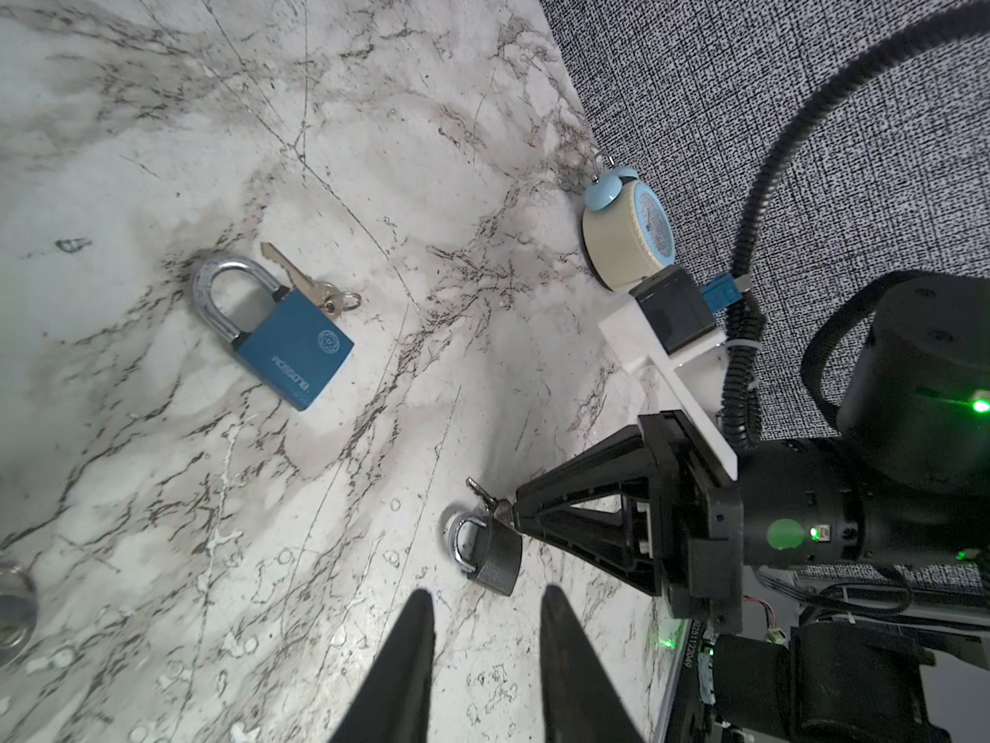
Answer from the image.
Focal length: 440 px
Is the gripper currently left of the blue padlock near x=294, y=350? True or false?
false
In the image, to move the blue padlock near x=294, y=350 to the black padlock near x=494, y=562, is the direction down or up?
down
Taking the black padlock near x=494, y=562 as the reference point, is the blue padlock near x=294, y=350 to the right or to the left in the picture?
left
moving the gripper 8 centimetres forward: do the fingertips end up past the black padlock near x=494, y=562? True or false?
false
